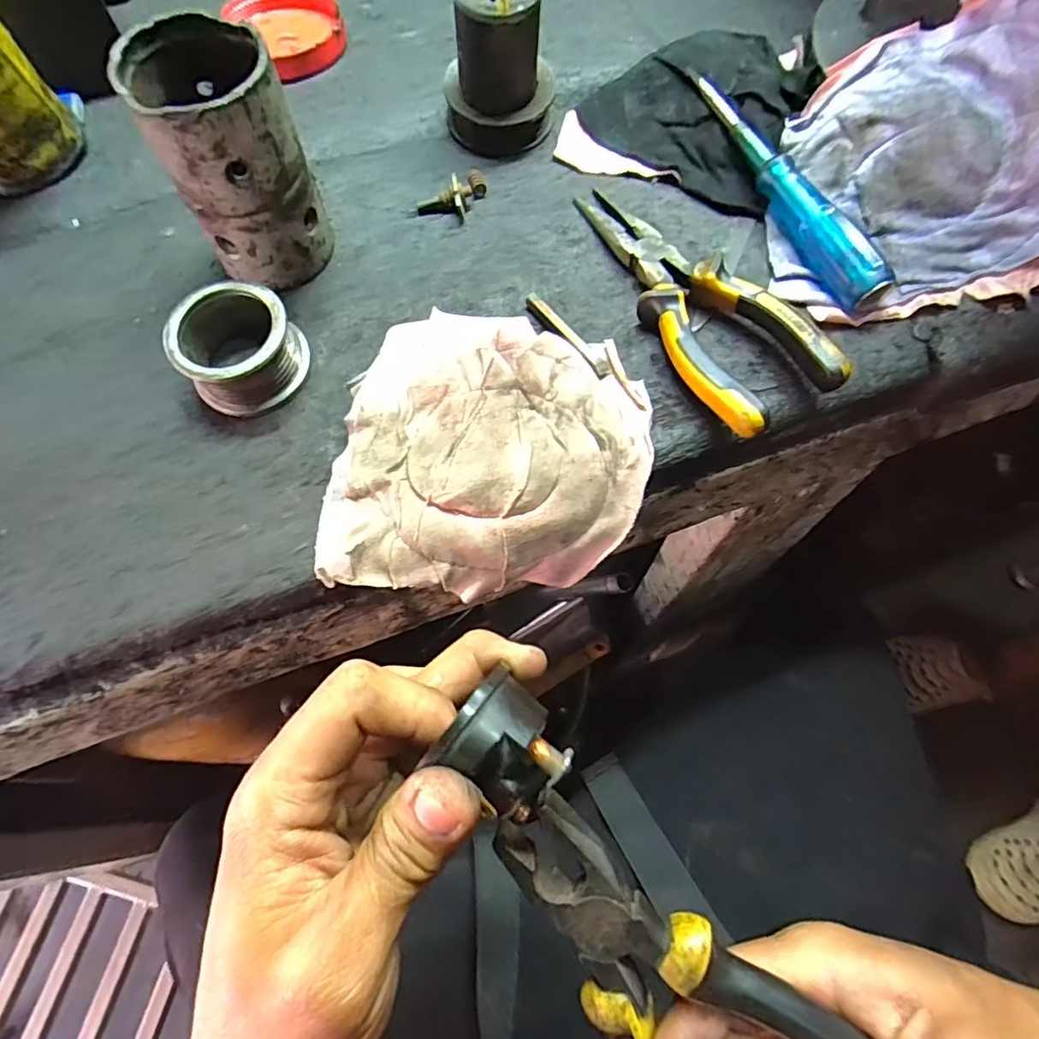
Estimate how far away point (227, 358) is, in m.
0.285
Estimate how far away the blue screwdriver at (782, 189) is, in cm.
34.1
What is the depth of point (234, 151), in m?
0.267
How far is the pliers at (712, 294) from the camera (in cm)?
31.2
